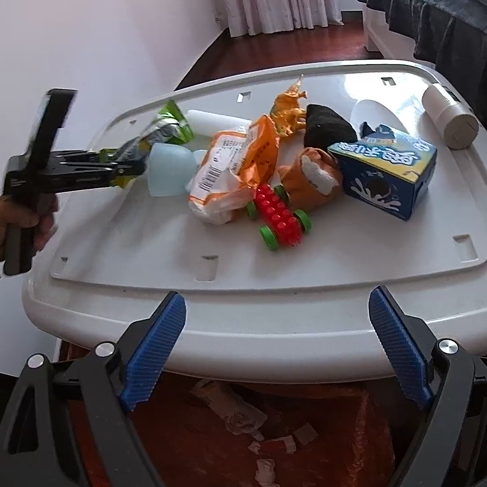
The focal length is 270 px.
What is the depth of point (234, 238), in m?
0.243
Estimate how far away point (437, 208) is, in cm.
21.7
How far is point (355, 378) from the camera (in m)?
0.161
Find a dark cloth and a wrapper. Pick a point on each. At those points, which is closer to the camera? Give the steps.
Dark cloth: at (329, 124), depth ≈ 24.3 cm
Wrapper: at (169, 128), depth ≈ 29.5 cm
Comparison: 24.3 < 29.5
Closer: dark cloth
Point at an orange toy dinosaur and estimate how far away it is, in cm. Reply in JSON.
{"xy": [291, 109], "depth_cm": 29.7}
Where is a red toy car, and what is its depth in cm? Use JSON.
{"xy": [279, 221], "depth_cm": 21.7}
